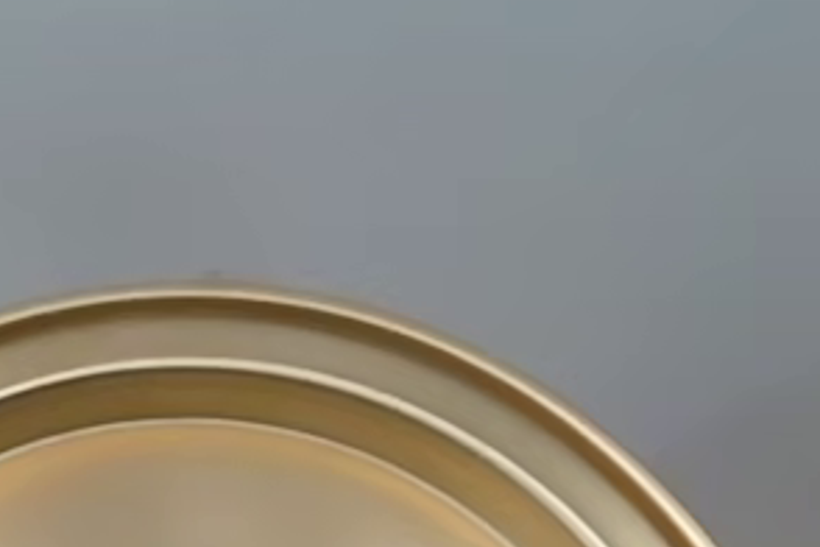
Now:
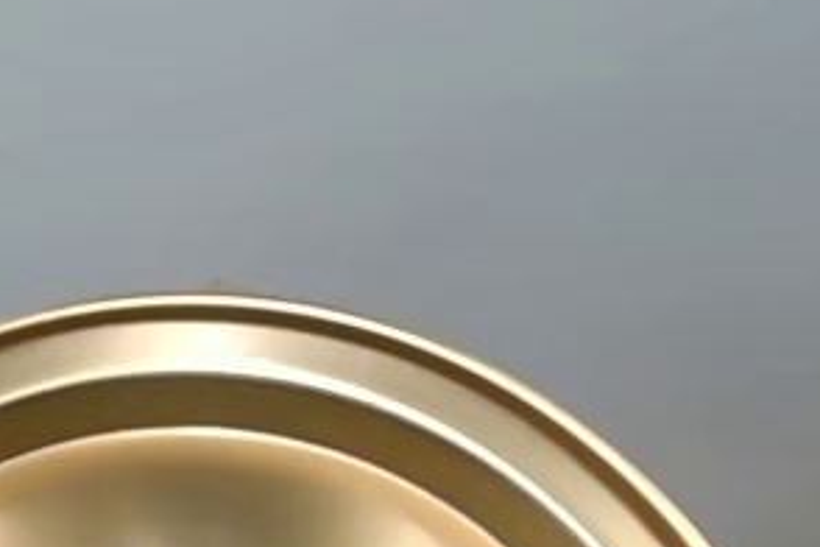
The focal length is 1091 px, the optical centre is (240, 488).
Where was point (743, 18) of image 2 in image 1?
out of view
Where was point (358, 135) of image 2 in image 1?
out of view
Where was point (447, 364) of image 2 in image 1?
moved
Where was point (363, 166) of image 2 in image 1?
out of view
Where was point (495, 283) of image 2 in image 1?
out of view
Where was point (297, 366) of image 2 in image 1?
moved
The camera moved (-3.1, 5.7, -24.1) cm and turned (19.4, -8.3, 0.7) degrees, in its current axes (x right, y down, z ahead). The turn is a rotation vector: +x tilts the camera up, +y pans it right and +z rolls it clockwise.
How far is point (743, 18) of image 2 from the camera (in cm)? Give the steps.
Match in image 1: out of view, so can't triangulate
Estimated depth ≈ 44.6 cm
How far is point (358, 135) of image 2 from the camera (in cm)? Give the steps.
Match in image 1: out of view, so can't triangulate
Estimated depth ≈ 48.3 cm
